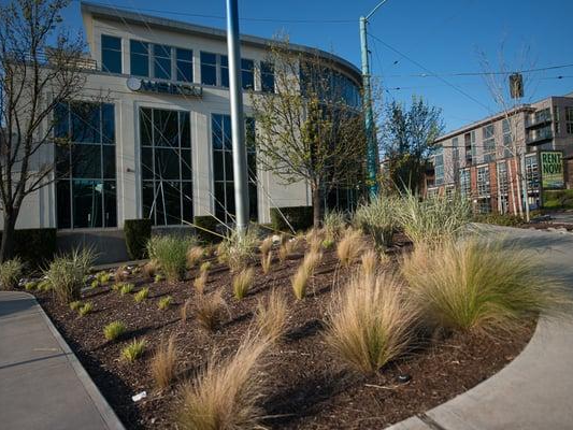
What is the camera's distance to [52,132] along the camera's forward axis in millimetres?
17933

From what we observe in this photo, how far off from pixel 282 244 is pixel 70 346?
5.92 meters

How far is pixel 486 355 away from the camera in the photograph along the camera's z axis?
369 centimetres

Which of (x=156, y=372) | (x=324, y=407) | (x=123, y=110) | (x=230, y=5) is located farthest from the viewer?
(x=123, y=110)

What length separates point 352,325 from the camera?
3.74 metres

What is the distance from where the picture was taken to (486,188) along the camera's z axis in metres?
32.7

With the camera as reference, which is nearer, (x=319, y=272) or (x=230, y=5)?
(x=319, y=272)

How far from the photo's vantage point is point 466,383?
328cm

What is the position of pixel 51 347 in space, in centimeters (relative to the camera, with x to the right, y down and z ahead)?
(-299, 168, 556)

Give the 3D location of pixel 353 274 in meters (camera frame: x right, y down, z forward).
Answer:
(0.90, 0.80, 5.91)

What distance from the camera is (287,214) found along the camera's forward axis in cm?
2178

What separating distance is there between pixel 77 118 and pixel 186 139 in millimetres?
4977

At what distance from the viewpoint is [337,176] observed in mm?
14225

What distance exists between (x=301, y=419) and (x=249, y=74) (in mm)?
24405

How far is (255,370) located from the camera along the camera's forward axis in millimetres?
3425

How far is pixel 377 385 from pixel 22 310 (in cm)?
741

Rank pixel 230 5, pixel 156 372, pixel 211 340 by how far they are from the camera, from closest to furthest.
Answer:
1. pixel 156 372
2. pixel 211 340
3. pixel 230 5

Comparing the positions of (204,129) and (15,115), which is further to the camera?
(204,129)

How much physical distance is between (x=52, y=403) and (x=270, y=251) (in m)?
6.31

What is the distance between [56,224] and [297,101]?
12.3 m

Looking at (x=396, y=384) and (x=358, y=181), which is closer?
(x=396, y=384)

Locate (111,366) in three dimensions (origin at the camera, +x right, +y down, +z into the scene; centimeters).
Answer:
(-189, 163, 472)

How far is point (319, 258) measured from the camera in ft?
25.2
